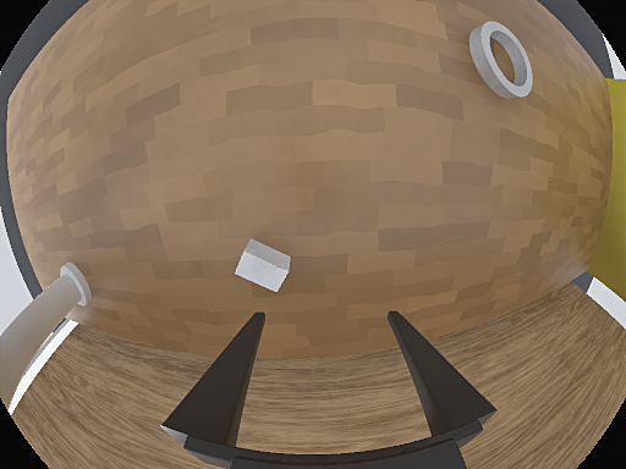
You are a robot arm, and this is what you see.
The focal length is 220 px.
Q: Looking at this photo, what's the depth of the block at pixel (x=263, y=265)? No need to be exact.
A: Roughly 200 millimetres
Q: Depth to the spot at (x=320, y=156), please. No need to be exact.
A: Roughly 195 millimetres
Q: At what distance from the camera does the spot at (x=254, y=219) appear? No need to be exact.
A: Roughly 215 millimetres
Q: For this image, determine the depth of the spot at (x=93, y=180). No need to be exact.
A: Roughly 184 millimetres
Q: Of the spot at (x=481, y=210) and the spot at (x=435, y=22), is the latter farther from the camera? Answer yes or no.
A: No
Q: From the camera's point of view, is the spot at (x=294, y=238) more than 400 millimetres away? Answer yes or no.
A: No
